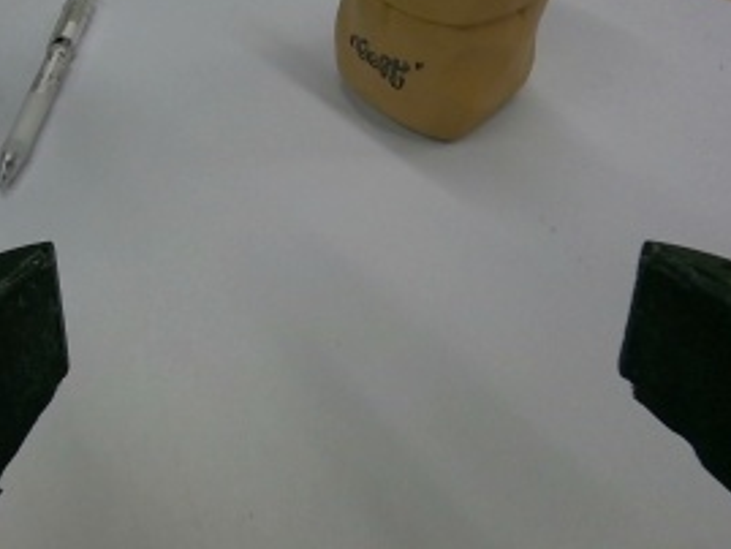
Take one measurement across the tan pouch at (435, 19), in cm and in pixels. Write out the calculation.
Actual size ≈ 7.7 cm
Edges: (338, 19), (539, 19)
Size in pixels = 539 - 338 = 201 px
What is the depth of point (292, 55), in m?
0.295
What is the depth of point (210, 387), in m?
0.196
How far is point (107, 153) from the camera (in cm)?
26.6
